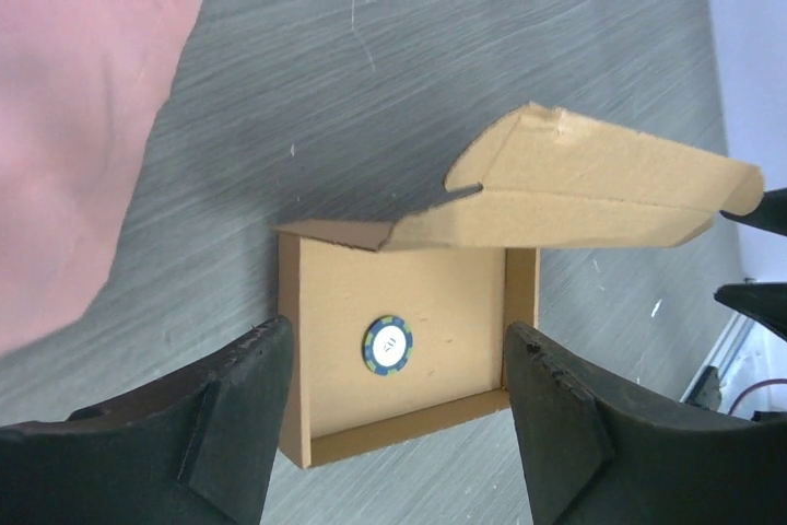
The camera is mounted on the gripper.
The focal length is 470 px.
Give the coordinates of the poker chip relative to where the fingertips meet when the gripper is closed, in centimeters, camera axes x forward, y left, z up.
(16.9, 0.7, -3.1)
